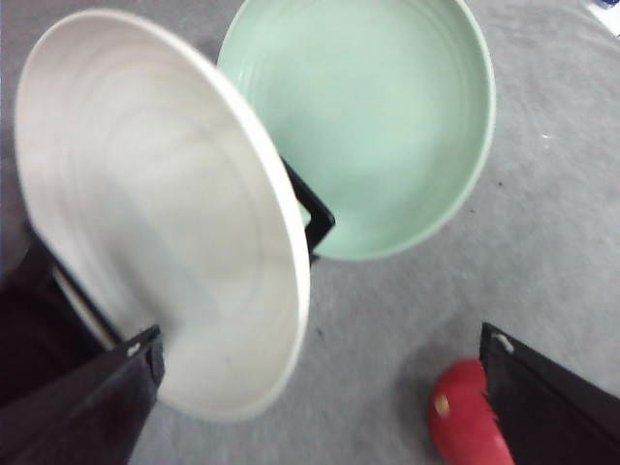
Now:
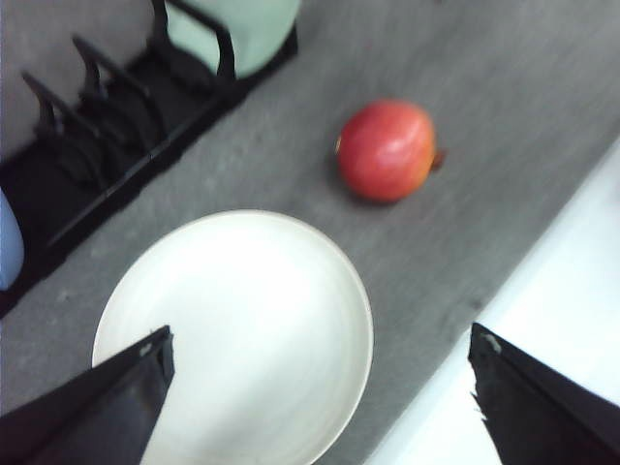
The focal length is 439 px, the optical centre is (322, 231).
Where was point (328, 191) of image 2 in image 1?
[400, 424]
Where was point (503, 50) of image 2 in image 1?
[577, 263]
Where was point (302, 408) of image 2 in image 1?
out of view
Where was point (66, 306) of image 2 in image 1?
out of view
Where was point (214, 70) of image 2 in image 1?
hidden
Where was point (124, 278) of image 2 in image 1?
out of view
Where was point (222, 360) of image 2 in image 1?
out of view
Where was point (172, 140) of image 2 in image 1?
hidden
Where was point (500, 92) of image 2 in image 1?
[574, 316]
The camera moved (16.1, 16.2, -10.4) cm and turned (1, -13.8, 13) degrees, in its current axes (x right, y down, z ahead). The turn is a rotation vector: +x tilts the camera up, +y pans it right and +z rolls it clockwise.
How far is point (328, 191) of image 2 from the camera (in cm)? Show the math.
Match in image 1: (400, 424)
Lens distortion: small
Without the rotation = (400, 424) rotated by (-1, 13.8, -13) degrees = (565, 414)
Parallax in x = 565 − 328 = 237 px
Pixels from centre = 565 − 322 = 243 px
Depth = (focal length × move right − pixels from centre × move ahead) / parallax = (439 × 16.1 − 243 × (-10.4)) / 237 = (7067.9 − (-2527.2)) / 237 = 9595.1 / 237 = 40.5 cm
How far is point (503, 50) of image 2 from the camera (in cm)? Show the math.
Match in image 1: (577, 263)
Lens distortion: small
Without the rotation = (577, 263) rotated by (-1, 13.8, -13) degrees = (746, 194)
Parallax in x = 746 − 503 = 243 px
Pixels from centre = 746 − 322 = 424 px
Depth = (focal length × move right − pixels from centre × move ahead) / parallax = (439 × 16.1 − 424 × (-10.4)) / 243 = (7067.9 − (-4409.6)) / 243 = 11477.5 / 243 = 47.2 cm
